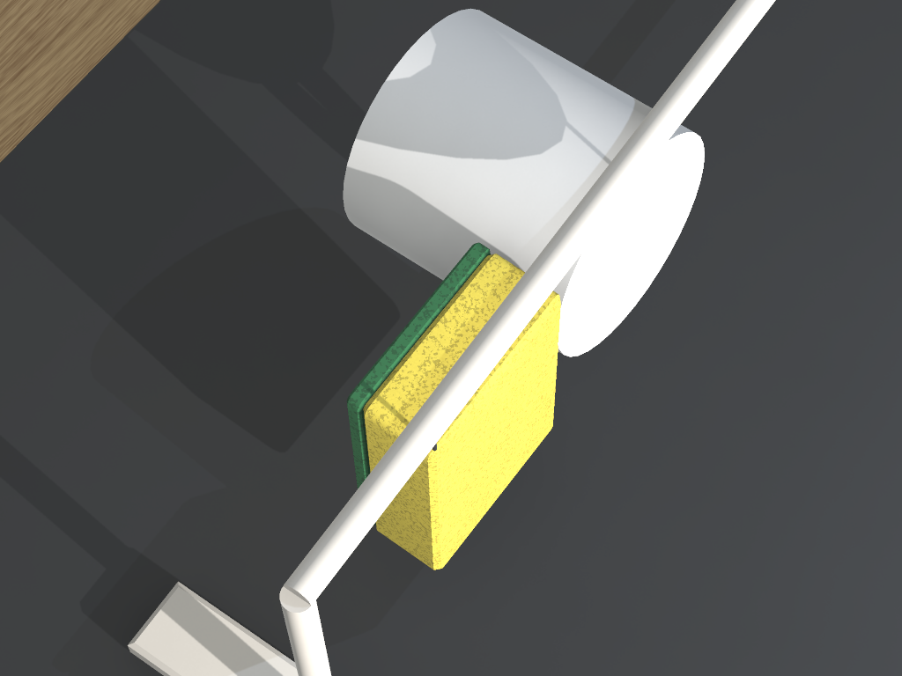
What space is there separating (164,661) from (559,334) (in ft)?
0.634

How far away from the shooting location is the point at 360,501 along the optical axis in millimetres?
767

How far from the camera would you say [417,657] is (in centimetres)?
92.6

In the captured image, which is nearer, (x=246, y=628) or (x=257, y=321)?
(x=246, y=628)

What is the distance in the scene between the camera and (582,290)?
85.0 centimetres

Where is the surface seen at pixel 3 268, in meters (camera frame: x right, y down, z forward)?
(-0.176, -0.027, 0.994)

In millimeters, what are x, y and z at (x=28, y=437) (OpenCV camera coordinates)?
(-161, 38, 965)

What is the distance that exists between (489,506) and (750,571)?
0.104 m

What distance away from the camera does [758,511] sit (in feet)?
3.109

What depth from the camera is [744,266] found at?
990 millimetres

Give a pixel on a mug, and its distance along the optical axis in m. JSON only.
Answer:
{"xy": [514, 168], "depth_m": 0.839}

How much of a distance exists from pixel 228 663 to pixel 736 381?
0.222 meters

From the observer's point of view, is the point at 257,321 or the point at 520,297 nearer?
the point at 520,297

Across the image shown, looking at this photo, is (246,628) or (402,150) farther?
(246,628)

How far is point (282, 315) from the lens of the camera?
984 millimetres

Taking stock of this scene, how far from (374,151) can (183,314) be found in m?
0.157

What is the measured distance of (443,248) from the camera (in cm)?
86.1

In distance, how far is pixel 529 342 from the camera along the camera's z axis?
32.44 inches
